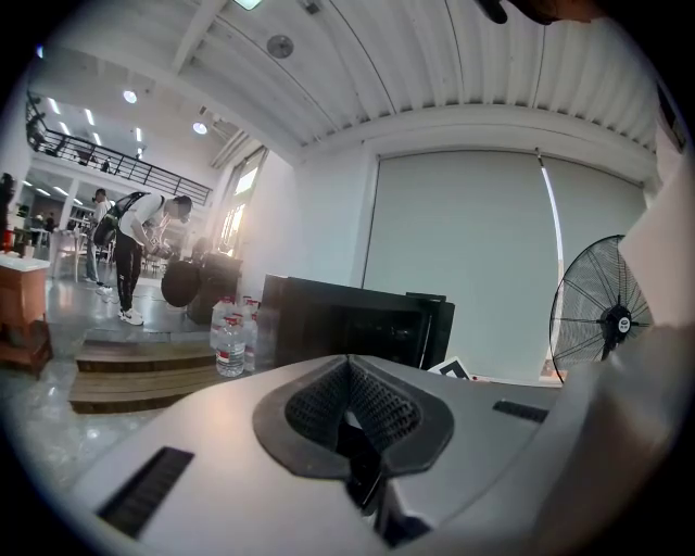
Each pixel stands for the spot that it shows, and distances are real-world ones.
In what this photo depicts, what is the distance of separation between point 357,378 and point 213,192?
7342mm

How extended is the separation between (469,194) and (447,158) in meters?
0.55

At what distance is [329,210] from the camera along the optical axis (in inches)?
71.11

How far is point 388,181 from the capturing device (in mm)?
1747

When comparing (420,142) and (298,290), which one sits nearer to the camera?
(298,290)

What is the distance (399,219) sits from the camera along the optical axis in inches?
64.20

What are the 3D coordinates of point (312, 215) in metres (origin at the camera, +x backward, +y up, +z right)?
(-1.928, 0.762, -0.446)

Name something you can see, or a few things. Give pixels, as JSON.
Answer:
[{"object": "person", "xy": [137, 249]}]

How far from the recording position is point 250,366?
1387mm

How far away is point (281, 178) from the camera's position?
2.42 metres

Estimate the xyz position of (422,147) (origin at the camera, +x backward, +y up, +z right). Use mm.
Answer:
(-1533, 1530, 875)

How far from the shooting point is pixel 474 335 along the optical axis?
1178mm

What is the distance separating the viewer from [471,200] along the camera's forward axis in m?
1.29

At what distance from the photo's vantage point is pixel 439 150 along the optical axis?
1.48 metres

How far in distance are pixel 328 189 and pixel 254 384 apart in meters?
2.14

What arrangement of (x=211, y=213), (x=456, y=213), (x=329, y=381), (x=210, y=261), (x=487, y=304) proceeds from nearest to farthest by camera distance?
(x=329, y=381) → (x=487, y=304) → (x=456, y=213) → (x=210, y=261) → (x=211, y=213)

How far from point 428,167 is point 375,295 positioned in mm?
1932

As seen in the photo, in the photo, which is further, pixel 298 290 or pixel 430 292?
pixel 430 292
